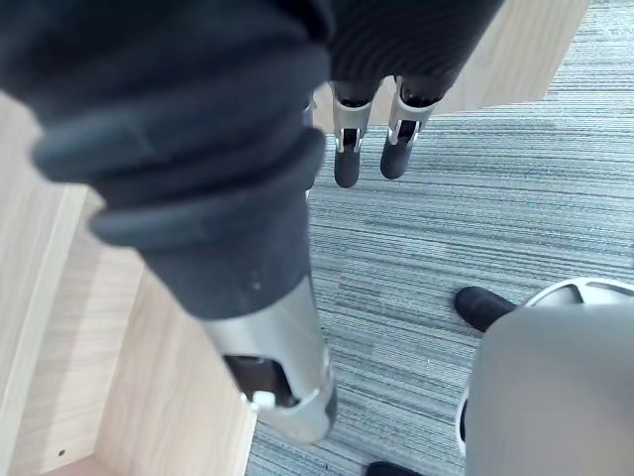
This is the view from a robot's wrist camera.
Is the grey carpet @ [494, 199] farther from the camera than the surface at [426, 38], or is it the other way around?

grey carpet @ [494, 199]

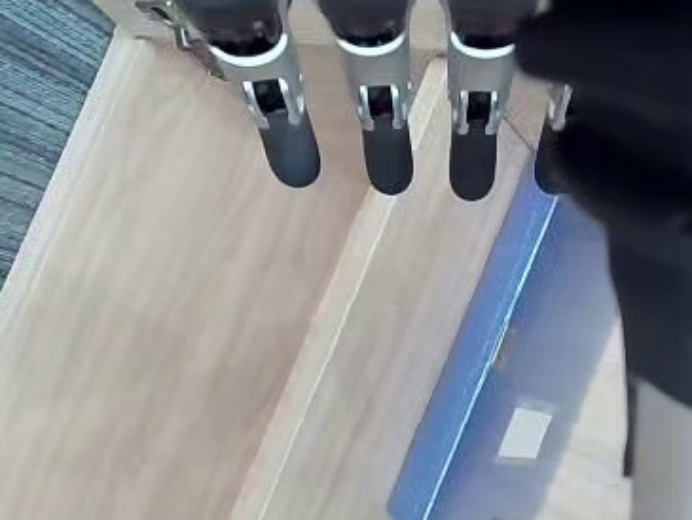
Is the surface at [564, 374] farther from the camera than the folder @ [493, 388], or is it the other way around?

surface at [564, 374]

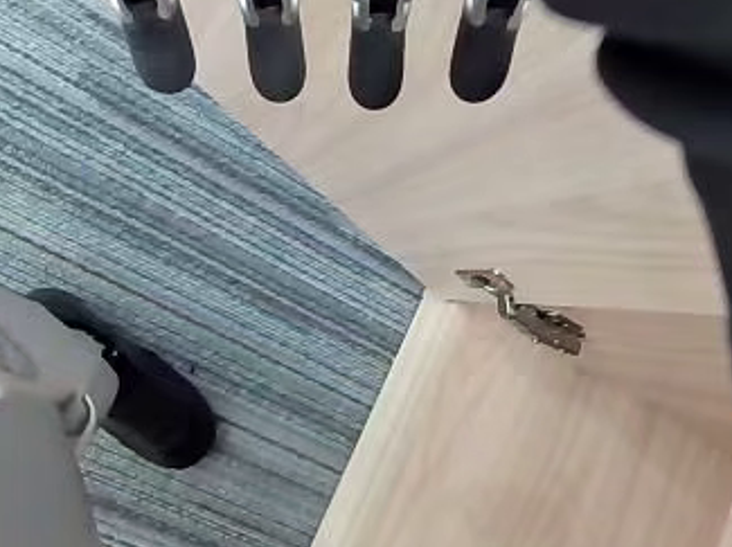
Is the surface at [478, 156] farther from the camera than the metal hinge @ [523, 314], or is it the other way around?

metal hinge @ [523, 314]

